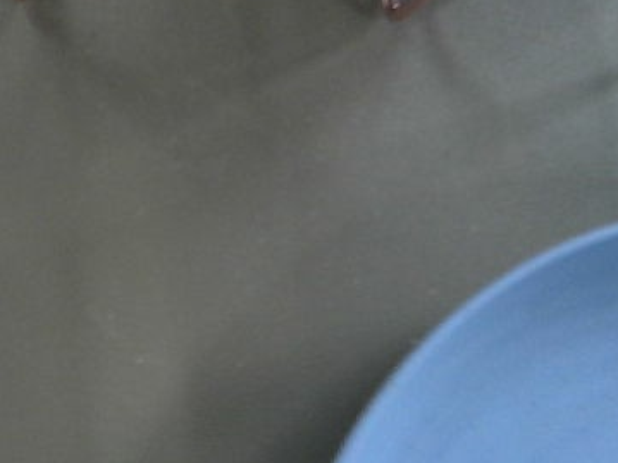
- Find the distance between the spot at pixel x=185, y=107 and the camera.
- 0.186 m
- whats closer to the camera the spot at pixel x=410, y=174 or the spot at pixel x=49, y=453
- the spot at pixel x=49, y=453
- What's the distance to the spot at pixel x=111, y=355 from the camera position?
- 0.173 m
- distance from camera to the spot at pixel x=2, y=334?
- 0.166 m
- How far back from the lens is the spot at pixel x=50, y=11?
- 0.179 m
